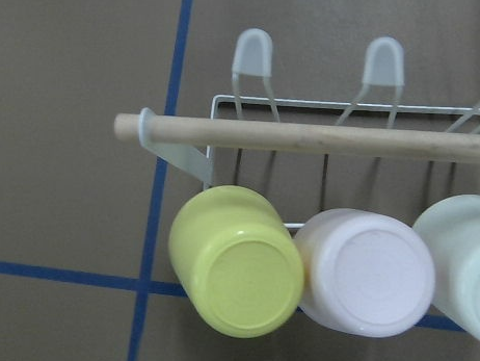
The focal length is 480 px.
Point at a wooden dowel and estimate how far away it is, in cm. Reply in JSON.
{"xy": [292, 137], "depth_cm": 22.8}
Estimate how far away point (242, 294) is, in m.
0.232
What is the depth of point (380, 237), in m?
0.229
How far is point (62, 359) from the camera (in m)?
0.403
